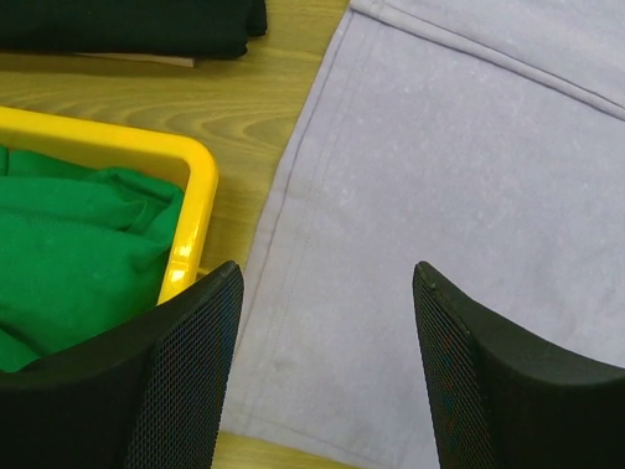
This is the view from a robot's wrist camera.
**Question:** side-to-side offset of the cloth at <520, 119> from fingertips
A rough figure will do. Don't use digits.
**Answer:** twelve centimetres to the right

**Question:** I need the approach-axis distance from the fingertips to the cloth at <520, 119>. A rough figure will do. Don't use digits.
**Answer:** sixteen centimetres

